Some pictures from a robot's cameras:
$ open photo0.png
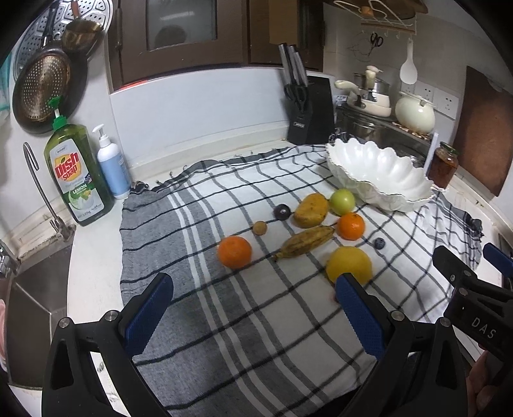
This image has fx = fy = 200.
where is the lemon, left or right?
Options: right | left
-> right
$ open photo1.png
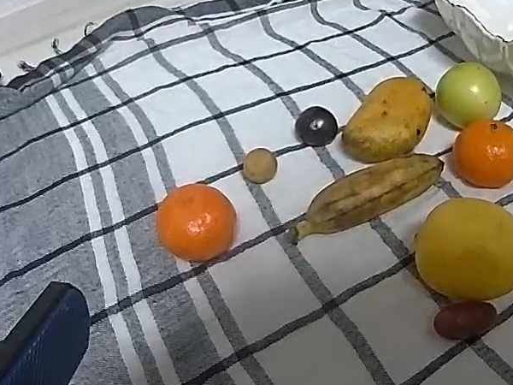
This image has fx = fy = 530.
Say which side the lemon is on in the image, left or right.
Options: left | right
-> right
